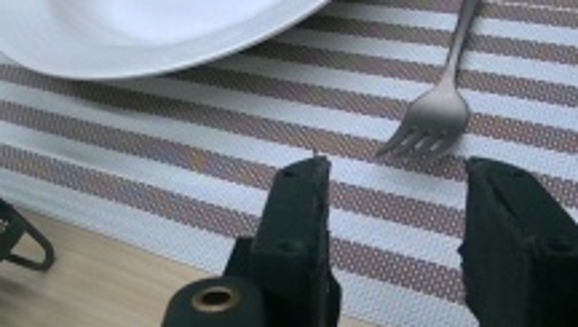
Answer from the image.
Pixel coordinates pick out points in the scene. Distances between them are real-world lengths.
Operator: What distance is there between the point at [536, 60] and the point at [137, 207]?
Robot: 0.171 m
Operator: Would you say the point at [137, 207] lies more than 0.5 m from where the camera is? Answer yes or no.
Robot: no
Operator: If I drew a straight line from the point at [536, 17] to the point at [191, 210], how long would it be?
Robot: 0.168 m
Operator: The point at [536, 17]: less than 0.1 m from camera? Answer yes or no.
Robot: no
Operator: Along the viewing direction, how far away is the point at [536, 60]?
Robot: 0.231 m
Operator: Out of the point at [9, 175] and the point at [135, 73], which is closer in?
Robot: the point at [135, 73]
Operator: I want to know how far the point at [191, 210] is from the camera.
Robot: 0.228 m
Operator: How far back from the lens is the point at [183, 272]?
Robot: 0.211 m
